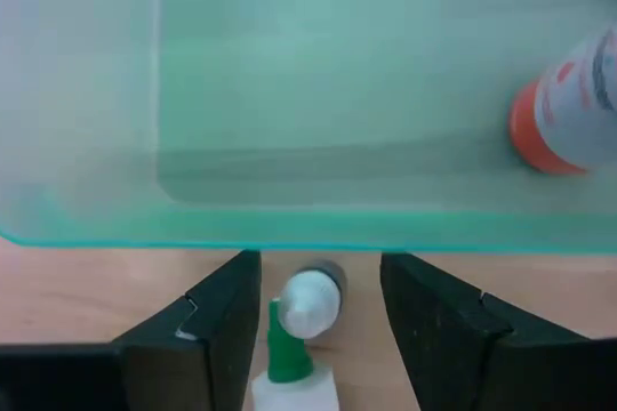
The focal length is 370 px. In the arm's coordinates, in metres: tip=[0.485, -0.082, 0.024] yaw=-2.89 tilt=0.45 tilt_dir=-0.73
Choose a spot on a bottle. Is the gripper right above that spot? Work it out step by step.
Bottle: at (585, 112)
Where the gripper would land: (344, 255)
Gap right in the picture ~ 0.061 m
Gap up in the picture ~ 0.039 m
Picture right, in the arm's axes = (cos(yaw), sin(yaw)) = (cos(-2.89), sin(-2.89)) = (-0.969, -0.249)
Picture up, in the arm's axes = (-sin(yaw), cos(yaw)) = (0.249, -0.969)
Move = gap right * picture right + gap up * picture up = 0.061 * (-0.969, -0.249) + 0.039 * (0.249, -0.969) = (-0.049, -0.053) m
Goal = tip + move = (0.485, -0.082) + (-0.049, -0.053) = (0.436, -0.135) m
Length of the move = sqrt((-0.049)**2 + (-0.053)**2) = 0.072 m
Lined up (within 0.02 m)? 0.072 >= 0.02, so no
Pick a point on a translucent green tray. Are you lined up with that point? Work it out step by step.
Translucent green tray: at (217, 123)
Where the gripper would land: (344, 255)
Gap right in the picture ~ -0.050 m
Gap up in the picture ~ 0.052 m
Picture right, in the arm's axes = (cos(yaw), sin(yaw)) = (cos(-2.89), sin(-2.89)) = (-0.969, -0.249)
Picture up, in the arm's axes = (-sin(yaw), cos(yaw)) = (0.249, -0.969)
Move = gap right * picture right + gap up * picture up = -0.050 * (-0.969, -0.249) + 0.052 * (0.249, -0.969) = (0.061, -0.038) m
Goal = tip + move = (0.485, -0.082) + (0.061, -0.038) = (0.546, -0.120) m
Length of the move = sqrt(0.061**2 + (-0.038)**2) = 0.072 m
Lined up (within 0.02 m)? 0.072 >= 0.02, so no
